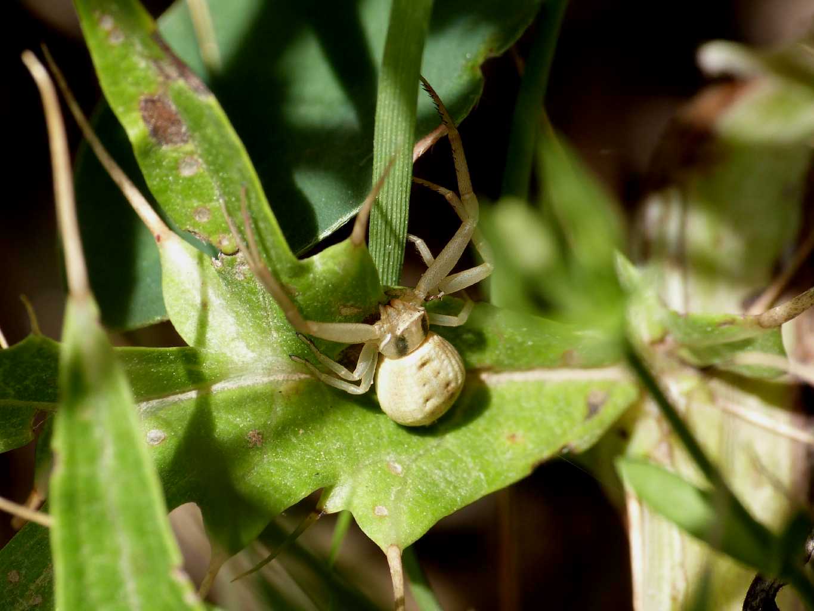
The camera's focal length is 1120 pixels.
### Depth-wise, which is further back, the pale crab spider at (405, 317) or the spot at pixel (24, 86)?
The spot at pixel (24, 86).

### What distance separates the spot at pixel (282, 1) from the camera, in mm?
75 millimeters.

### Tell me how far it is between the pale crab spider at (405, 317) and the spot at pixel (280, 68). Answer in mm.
19 millimeters.

